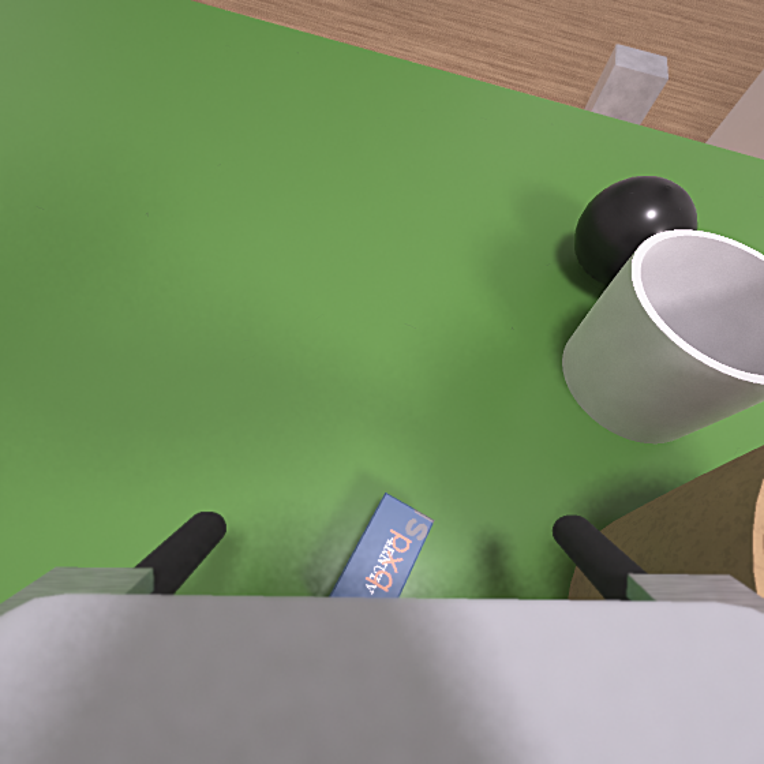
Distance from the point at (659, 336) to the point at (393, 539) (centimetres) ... 14.1
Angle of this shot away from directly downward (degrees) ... 30
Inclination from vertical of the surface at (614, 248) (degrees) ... 12
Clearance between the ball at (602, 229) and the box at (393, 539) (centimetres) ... 18.8
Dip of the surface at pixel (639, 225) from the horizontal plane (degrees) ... 50
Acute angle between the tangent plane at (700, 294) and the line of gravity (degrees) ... 2
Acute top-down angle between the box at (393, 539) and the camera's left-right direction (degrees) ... 62
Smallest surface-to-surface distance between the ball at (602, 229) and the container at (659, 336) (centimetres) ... 1.0
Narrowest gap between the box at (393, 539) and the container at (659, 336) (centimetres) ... 11.3
